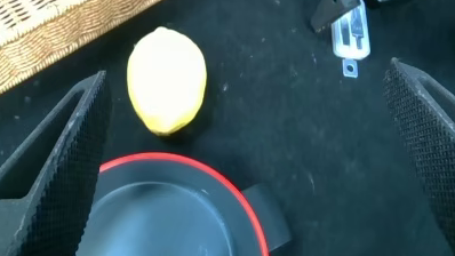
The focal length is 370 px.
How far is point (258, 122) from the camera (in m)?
0.337
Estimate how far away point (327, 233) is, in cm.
31.0
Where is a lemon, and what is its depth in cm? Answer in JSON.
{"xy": [165, 70], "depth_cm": 28.4}
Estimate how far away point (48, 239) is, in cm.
7.4
